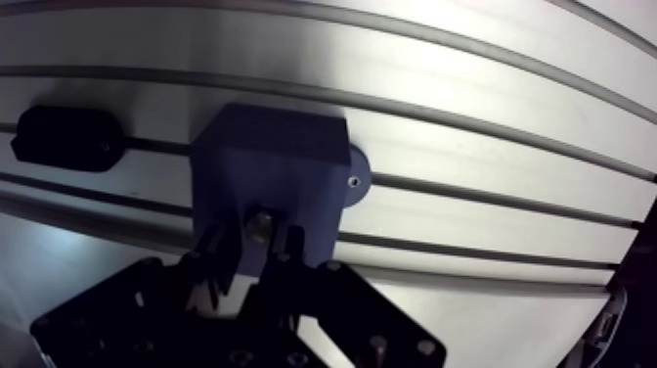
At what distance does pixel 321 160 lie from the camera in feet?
0.557

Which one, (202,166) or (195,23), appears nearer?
(202,166)

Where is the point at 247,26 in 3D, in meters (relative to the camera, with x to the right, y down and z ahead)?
(-0.045, -0.098, 0.202)

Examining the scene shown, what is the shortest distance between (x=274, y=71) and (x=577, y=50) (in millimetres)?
204

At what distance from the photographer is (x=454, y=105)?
22.2 cm

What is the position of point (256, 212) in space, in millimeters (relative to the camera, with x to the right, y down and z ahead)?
(-33, 9, 178)

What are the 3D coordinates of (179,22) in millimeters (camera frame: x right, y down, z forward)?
(-89, -105, 199)

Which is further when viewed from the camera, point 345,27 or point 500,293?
point 500,293

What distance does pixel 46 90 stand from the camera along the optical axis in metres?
0.217

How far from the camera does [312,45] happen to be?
0.680ft

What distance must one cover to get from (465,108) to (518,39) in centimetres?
5.9

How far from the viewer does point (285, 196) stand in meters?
0.176

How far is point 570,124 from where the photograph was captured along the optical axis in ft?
0.735

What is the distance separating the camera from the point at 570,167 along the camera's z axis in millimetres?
240

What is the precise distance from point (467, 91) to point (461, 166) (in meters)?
0.053

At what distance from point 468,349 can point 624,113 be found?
256 mm

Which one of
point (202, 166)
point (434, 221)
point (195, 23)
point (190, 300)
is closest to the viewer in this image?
point (190, 300)

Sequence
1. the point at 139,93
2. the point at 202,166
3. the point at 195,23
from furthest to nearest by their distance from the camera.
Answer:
the point at 139,93 > the point at 195,23 > the point at 202,166

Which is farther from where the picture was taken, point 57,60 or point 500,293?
point 500,293

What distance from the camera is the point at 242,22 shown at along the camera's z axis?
20.0 centimetres

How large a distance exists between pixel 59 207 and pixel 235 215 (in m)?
0.206

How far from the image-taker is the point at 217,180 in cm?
17.3

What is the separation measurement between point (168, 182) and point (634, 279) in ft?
1.519
